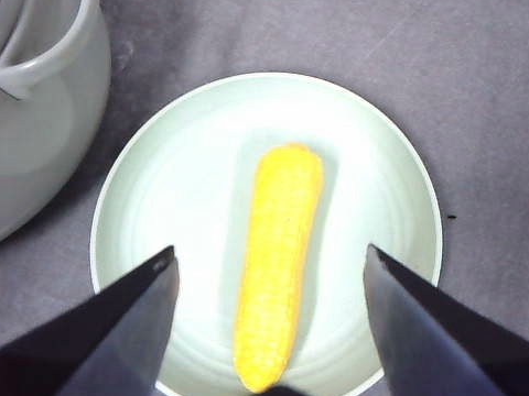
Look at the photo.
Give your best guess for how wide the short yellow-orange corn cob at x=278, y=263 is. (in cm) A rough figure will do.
Approx. 3 centimeters
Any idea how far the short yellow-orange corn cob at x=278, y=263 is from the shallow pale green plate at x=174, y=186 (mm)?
Approx. 94 millimeters
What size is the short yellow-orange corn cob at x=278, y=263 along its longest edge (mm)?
Approx. 135 millimeters
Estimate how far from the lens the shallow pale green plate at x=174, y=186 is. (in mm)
Approx. 319 millimeters
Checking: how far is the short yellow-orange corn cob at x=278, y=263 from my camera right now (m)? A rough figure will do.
Approx. 0.26 meters
